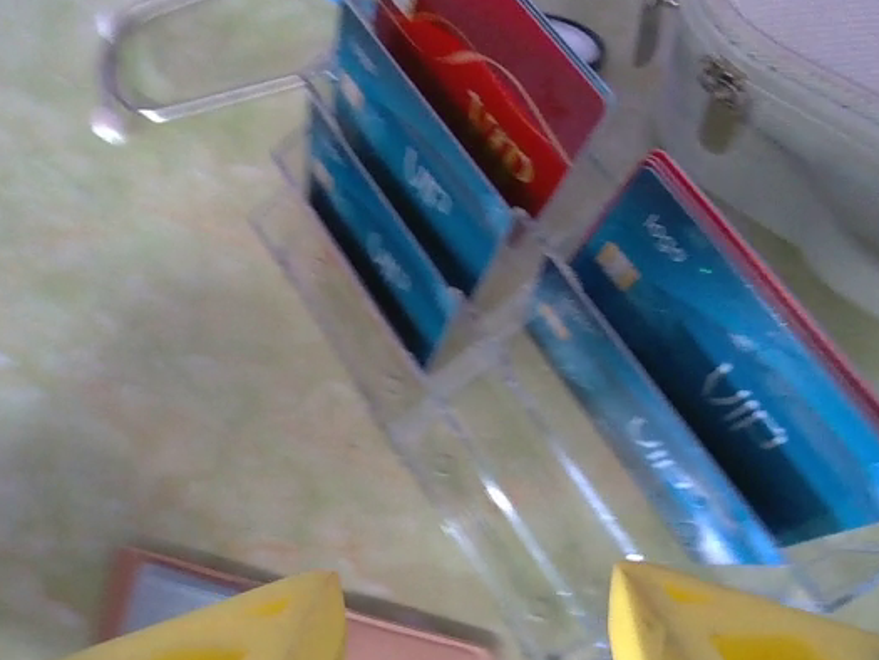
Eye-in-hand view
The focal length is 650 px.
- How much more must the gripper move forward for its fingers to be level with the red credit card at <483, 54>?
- Approximately 4.5 inches.
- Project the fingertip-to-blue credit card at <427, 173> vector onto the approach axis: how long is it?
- Approximately 4.8 inches.
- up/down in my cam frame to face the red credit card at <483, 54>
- Up.
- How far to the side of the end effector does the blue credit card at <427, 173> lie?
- Left: 0.5 inches.
